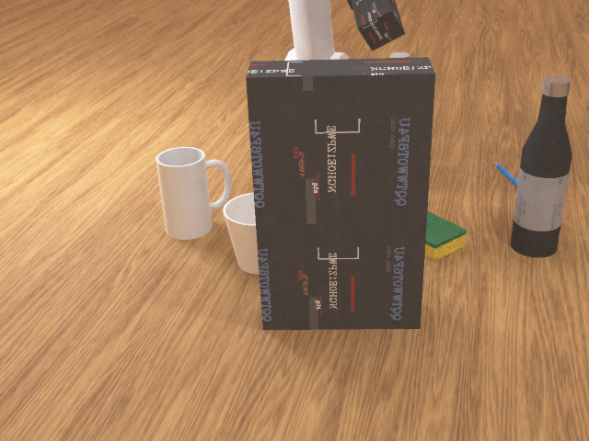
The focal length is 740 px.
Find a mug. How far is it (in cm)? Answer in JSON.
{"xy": [188, 191], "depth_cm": 100.5}
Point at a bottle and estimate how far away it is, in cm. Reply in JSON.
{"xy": [543, 175], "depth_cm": 91.3}
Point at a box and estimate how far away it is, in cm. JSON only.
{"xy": [340, 189], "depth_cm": 76.2}
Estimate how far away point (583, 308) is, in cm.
86.9
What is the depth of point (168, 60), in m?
1.80
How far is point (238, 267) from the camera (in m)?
0.97
